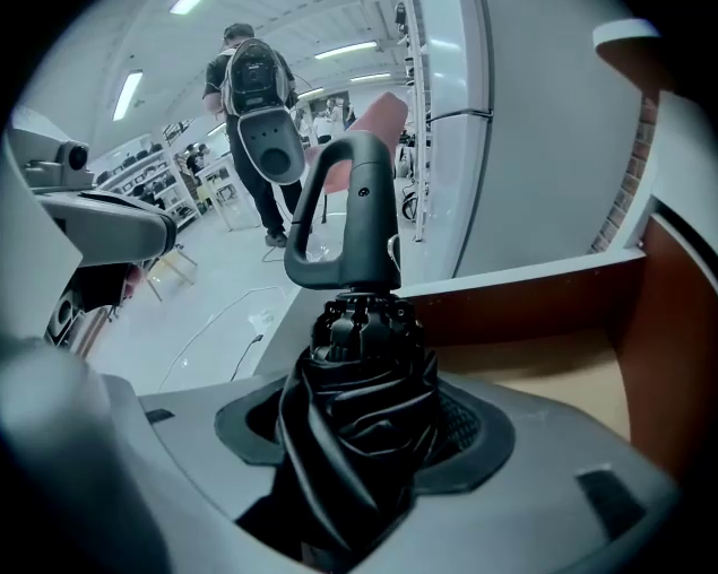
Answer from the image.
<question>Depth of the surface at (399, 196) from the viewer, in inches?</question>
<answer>63.8in.</answer>
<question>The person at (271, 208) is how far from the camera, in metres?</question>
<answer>1.132m.</answer>
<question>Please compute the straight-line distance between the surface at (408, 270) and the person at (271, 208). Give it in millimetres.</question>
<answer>1076mm.</answer>
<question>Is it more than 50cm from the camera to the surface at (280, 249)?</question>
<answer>Yep.</answer>
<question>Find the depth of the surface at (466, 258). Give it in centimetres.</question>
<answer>45.3cm.</answer>
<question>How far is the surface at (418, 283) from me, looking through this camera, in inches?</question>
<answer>32.0in.</answer>
